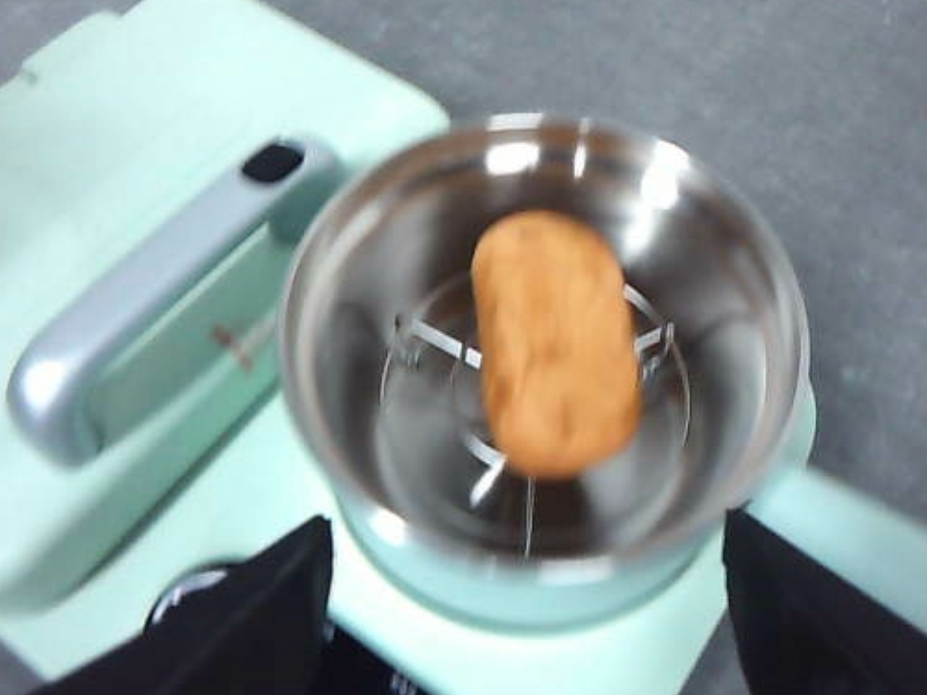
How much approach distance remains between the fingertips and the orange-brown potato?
~12.0 centimeters

